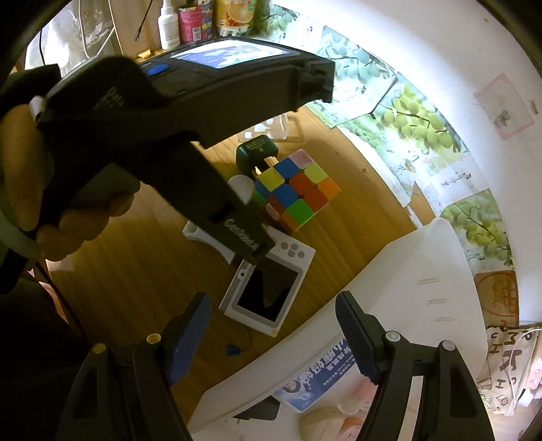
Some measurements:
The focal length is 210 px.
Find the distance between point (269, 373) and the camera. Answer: 13.1 centimeters
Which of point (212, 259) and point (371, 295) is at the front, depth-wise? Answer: point (371, 295)
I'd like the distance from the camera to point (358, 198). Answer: 24.1 centimeters
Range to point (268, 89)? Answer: 6.6 centimeters
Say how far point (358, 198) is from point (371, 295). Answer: 14.1 centimeters
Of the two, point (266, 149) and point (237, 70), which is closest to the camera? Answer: point (237, 70)
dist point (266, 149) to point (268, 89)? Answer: 12.7 centimeters
